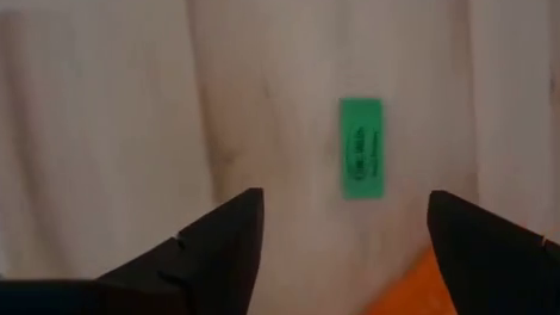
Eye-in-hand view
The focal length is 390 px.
Tell me how far it is between the spot at (480, 86) and the green eraser near (361, 149). Answer in m. Number only.
0.073
Calculate the distance from the spot at (95, 26) to the spot at (418, 160). Answer in m. Number only.
0.166
Find the depth of the green eraser near (361, 149). Answer in m. Number only.
0.193
